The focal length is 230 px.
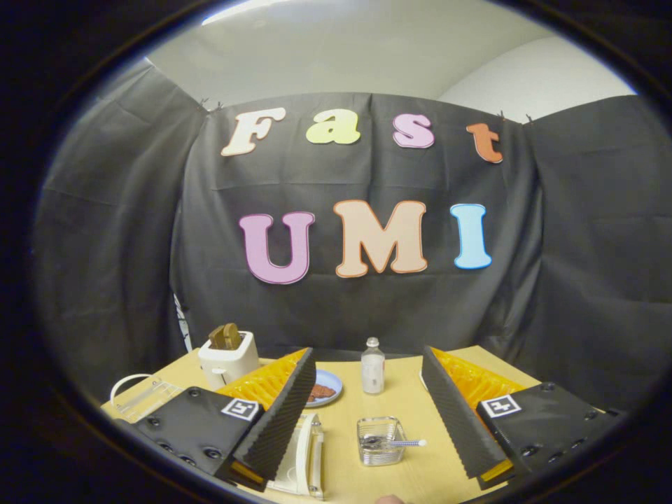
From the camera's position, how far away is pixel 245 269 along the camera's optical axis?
0.876 metres

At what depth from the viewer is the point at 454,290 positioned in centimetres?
80.5

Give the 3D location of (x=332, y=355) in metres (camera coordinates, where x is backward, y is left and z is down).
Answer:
(-0.830, 0.029, 0.468)

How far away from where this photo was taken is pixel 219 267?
88.3 centimetres

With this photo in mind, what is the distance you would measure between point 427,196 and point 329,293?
590 millimetres

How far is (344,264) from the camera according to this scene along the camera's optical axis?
0.848m

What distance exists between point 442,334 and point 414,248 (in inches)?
16.31

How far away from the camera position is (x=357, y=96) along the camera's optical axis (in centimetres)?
91.3

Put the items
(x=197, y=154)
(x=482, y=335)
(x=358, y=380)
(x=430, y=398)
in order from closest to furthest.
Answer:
(x=430, y=398) < (x=358, y=380) < (x=482, y=335) < (x=197, y=154)

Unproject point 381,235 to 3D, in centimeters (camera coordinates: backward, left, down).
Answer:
(-84.6, -17.0, -7.2)

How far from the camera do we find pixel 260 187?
2.918ft

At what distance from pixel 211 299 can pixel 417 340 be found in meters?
0.891

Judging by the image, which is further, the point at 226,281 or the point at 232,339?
the point at 226,281

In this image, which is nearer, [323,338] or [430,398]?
[430,398]

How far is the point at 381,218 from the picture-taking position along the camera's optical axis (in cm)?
85.6

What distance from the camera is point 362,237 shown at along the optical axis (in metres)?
0.851

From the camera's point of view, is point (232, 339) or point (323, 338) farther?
point (323, 338)

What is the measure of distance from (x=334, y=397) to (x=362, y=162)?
94.9 centimetres

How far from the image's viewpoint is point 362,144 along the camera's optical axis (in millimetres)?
885

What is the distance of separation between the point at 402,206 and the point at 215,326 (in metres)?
0.987

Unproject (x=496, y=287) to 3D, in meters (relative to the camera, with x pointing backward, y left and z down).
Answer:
(-0.765, -0.653, 0.164)

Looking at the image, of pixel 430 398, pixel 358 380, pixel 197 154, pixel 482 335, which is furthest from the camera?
pixel 197 154

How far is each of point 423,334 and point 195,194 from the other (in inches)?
47.88
